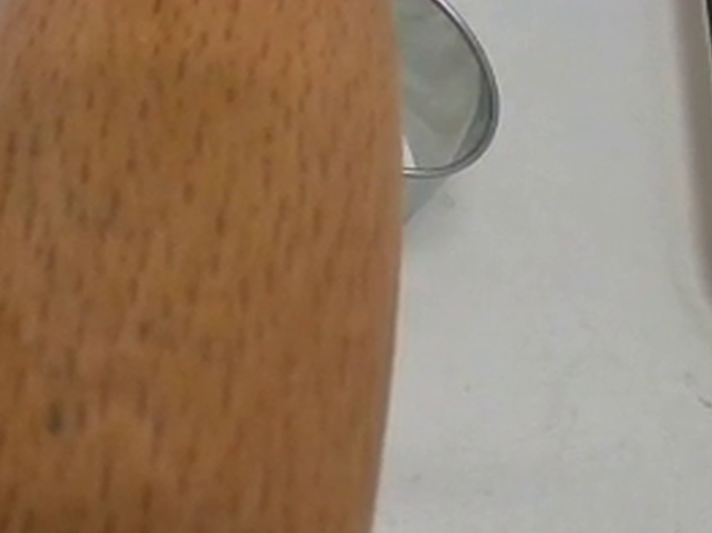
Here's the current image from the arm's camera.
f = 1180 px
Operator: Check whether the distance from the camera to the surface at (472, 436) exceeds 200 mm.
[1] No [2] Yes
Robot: [2]
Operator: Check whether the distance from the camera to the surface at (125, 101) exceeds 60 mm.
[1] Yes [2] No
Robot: [1]
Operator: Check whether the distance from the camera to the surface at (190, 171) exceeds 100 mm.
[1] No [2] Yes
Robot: [1]
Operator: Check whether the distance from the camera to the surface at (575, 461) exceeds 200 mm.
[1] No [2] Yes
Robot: [2]
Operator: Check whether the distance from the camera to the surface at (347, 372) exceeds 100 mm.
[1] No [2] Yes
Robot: [1]
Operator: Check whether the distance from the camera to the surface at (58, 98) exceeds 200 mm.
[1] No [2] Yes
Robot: [1]
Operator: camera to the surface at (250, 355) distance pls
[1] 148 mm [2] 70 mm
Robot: [2]
